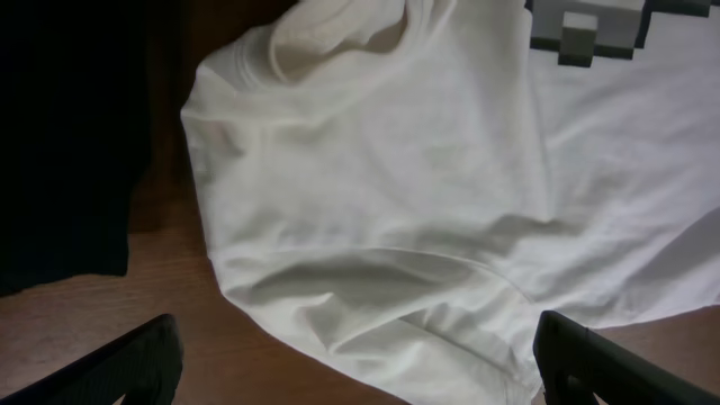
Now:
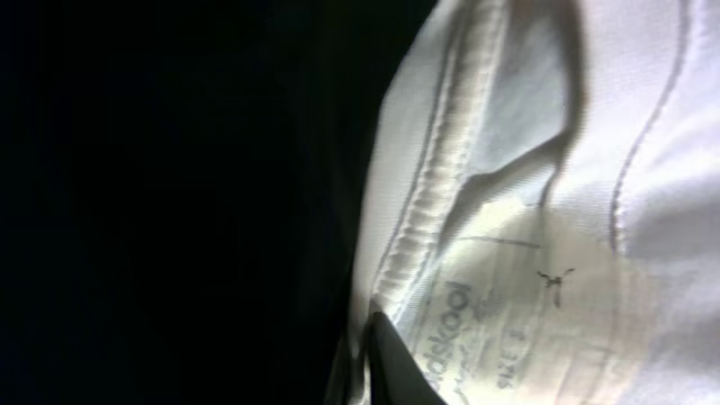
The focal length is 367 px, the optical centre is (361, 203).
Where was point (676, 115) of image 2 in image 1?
out of view
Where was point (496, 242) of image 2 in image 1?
out of view
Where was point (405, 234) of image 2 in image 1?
out of view
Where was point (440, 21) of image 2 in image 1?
out of view
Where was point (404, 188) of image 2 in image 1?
out of view
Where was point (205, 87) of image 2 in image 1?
out of view
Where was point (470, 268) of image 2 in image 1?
out of view
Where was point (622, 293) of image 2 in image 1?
out of view
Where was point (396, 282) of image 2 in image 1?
out of view
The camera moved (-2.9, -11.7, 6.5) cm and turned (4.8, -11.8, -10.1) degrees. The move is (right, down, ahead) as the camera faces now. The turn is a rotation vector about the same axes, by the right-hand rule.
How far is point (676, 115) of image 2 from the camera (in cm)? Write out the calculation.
Same point in image 1: out of view, so can't triangulate
Estimated depth ≈ 9.0 cm
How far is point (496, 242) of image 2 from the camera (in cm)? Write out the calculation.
Same point in image 1: out of view, so can't triangulate
Estimated depth ≈ 10.4 cm
